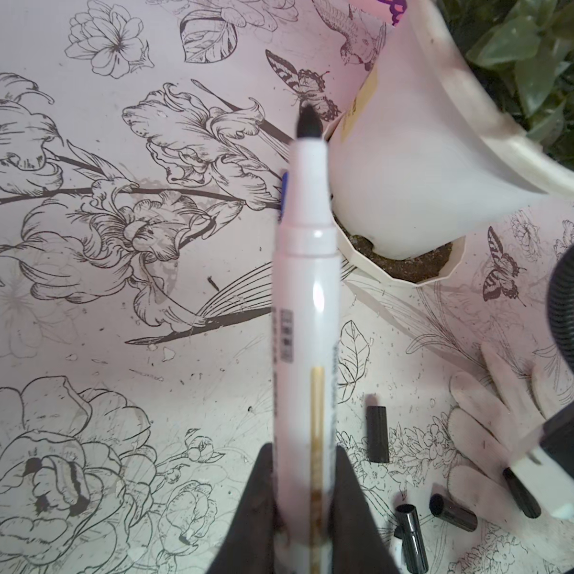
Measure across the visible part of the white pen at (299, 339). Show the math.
Physical span ≈ 1.2 cm
Edges: (273, 339), (337, 339)
Apparent span = 337 − 273 = 64 px
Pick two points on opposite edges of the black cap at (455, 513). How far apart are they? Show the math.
Physical span ≈ 4.1 cm
Edges: (429, 501), (477, 524)
Apparent span = √((477 − 429)² + (524 − 501)²) = 53 px
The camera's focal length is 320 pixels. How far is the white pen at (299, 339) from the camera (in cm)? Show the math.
Distance = focal length × physical span ÷ apparent span = 320 × 1.2 ÷ 64 = 6.0 cm
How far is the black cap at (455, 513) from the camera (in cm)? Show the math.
Distance = focal length × physical span ÷ apparent span = 320 × 4.1 ÷ 53 = 24.8 cm
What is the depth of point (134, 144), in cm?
22.1
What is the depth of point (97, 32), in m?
0.23
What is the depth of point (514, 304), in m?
0.34
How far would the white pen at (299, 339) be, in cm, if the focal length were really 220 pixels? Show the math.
Distance = focal length × physical span ÷ apparent span = 220 × 1.2 ÷ 64 = 4.1 cm
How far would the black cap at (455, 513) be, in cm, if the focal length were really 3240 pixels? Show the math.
Distance = focal length × physical span ÷ apparent span = 3240 × 4.1 ÷ 53 = 250.6 cm
